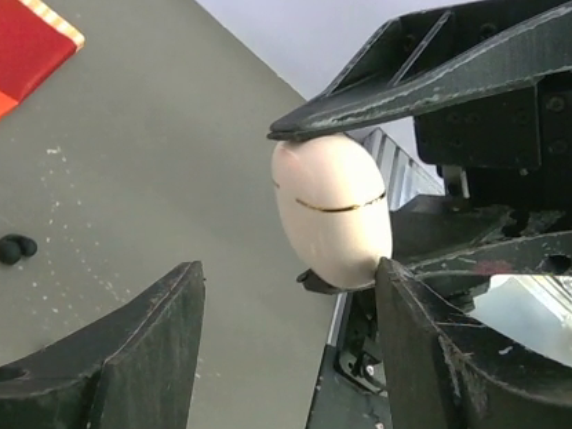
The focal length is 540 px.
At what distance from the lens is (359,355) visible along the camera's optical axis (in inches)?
21.55

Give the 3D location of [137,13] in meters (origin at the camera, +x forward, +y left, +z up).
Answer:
(0.589, 0.165, 0.223)

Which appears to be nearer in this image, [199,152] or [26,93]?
[26,93]

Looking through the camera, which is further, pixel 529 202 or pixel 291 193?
pixel 529 202

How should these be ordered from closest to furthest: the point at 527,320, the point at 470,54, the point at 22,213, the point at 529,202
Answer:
the point at 470,54 < the point at 529,202 < the point at 22,213 < the point at 527,320

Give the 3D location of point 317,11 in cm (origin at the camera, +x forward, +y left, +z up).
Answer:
(71.1, -4.2, 27.0)

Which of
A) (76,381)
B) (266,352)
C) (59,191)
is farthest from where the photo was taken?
(266,352)

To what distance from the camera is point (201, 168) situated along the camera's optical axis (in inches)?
21.42

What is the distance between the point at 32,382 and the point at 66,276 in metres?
0.36

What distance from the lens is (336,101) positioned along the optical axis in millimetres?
162

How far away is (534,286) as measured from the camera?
0.90 meters

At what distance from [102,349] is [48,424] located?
28mm

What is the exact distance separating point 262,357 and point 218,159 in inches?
8.25

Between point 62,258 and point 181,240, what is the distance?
0.359ft

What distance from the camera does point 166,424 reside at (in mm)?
111

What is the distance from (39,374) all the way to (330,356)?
18.95 inches

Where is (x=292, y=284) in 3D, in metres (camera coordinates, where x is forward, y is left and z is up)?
(0.551, -0.007, -0.071)

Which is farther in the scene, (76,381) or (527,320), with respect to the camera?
(527,320)

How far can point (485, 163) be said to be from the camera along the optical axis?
0.20 meters

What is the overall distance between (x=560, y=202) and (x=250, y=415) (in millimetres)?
335

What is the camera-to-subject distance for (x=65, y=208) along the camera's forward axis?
0.43 metres

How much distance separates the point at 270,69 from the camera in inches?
27.88

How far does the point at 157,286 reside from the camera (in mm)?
125
